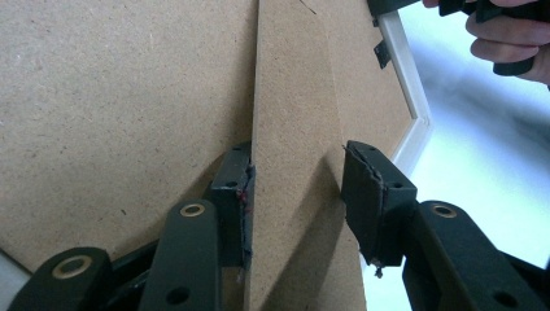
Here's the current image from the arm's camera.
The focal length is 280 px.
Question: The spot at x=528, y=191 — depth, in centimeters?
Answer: The spot at x=528, y=191 sits about 23.8 centimeters away.

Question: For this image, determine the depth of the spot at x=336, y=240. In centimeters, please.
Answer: About 9.7 centimeters.

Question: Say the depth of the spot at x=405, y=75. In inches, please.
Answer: The depth is 9.5 inches.

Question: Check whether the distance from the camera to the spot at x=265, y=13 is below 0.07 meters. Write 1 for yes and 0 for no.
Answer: 0

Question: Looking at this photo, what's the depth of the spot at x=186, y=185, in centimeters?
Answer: 11.5 centimeters or so.

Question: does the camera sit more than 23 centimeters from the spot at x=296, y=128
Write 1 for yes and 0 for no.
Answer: 0

